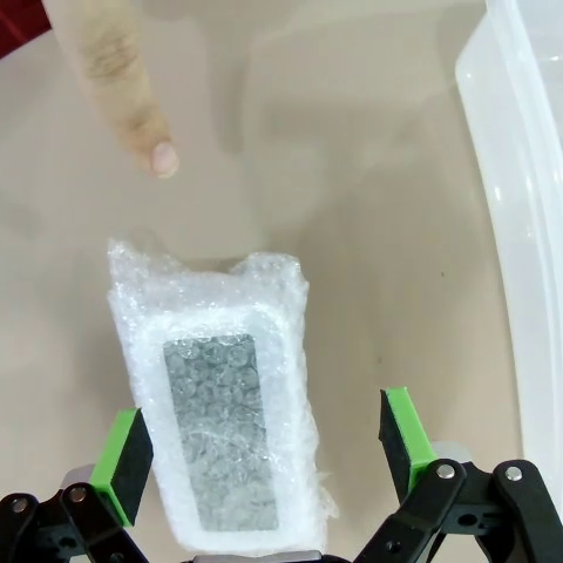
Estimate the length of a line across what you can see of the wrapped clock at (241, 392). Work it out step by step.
Actual span ≈ 7.8 cm
Endpoints: (137, 404), (305, 386)
Span in the image = √((305 - 137)² + (404 - 386)²) = 169 px
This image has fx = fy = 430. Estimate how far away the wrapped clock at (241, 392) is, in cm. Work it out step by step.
Depth = focal length × actual span / span in the image = 430 × 7.8 / 169 = 19.8 cm
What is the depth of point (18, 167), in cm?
22.5
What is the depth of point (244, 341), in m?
0.179
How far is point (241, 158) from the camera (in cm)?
21.9
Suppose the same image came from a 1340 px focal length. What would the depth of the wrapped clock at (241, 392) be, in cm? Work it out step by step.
Depth = focal length × actual span / span in the image = 1340 × 7.8 / 169 = 61.8 cm
